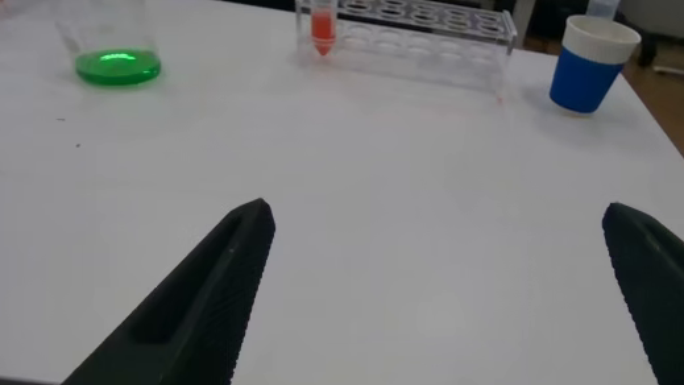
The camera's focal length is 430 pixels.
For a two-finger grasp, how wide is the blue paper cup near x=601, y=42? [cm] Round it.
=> approximately 7 cm
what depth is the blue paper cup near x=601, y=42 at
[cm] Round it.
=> approximately 43 cm
